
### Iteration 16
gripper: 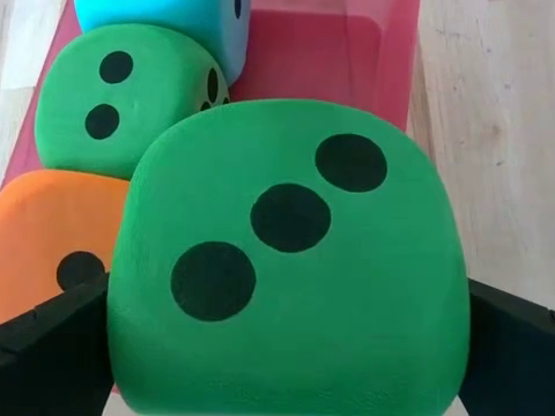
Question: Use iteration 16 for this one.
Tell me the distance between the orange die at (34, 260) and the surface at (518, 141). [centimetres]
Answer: approx. 25.0 centimeters

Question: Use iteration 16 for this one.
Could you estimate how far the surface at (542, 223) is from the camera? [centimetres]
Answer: approx. 21.5 centimeters


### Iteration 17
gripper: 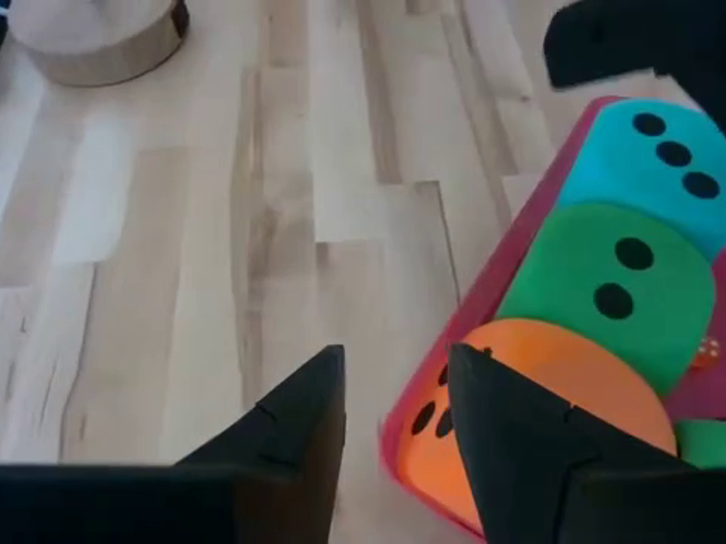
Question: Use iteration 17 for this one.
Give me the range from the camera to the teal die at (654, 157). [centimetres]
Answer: approx. 24.3 centimeters

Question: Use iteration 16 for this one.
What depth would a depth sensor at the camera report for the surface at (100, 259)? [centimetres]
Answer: approx. 10.9 centimeters

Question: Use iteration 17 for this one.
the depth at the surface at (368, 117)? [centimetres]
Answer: approx. 37.5 centimeters

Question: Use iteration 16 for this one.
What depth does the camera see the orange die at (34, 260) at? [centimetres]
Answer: approx. 11.2 centimeters

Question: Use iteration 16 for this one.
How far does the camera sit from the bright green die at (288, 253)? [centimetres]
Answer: approx. 7.6 centimeters

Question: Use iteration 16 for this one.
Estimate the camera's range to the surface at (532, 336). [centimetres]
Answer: approx. 7.3 centimeters

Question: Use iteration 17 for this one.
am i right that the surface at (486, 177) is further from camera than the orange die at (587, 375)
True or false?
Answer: true

